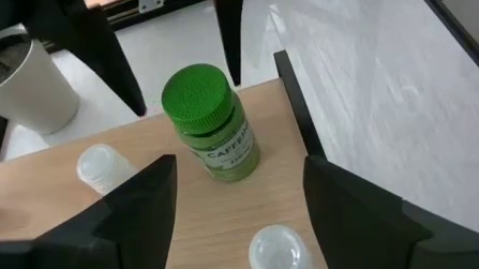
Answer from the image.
> Where is the bottle at pixel <212, 122> left-right relative to the gripper fingers, and how far? [centimeters] No need to be exact.
1 cm to the left.
> Robot self-check: advance 6 cm in gripper direction; still short of the bottle at pixel <212, 122>? Return a boolean.
True
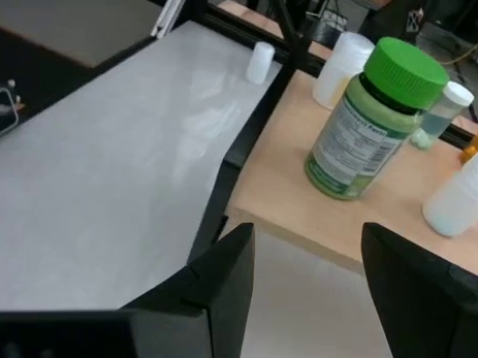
> Where is the green-capped bottle left-right relative to the gripper fingers, and how far? [centimeters] No need to be exact.
4 cm to the right.
> Robot self-check: advance 6 cm in gripper direction; still short of the green-capped bottle? Return a boolean.
True
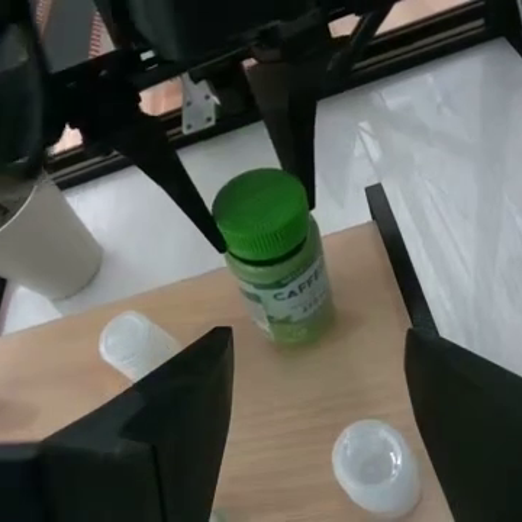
> Where is the light-wood shelf plank at pixel <369, 348> left-right relative to the gripper fingers, and how far? [centimeters] No need to be exact.
4 cm to the right.
> Robot self-check: advance 6 cm in gripper direction; still short of the green-capped round medicine bottle at pixel <274, 260>? Return a boolean.
True
